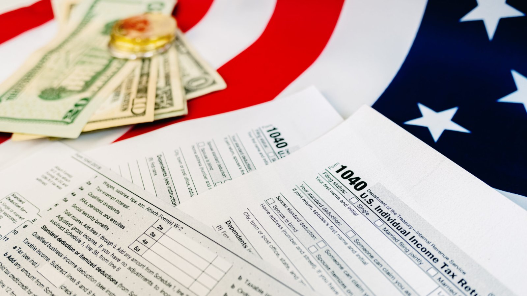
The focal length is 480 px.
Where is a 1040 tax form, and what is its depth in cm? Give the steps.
Pixel: (220, 146)
Edges: (112, 169), (338, 114)
Span in the image = sqrt((338 - 112)^2 + (169 - 114)^2) = 233 px
True span: about 15.5 cm
Distance from the camera = focal length * true span / span in the image = 480 * 15.5 / 233 = 31.9 cm
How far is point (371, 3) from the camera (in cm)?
40.1
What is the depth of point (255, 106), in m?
0.358
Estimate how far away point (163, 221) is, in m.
0.271
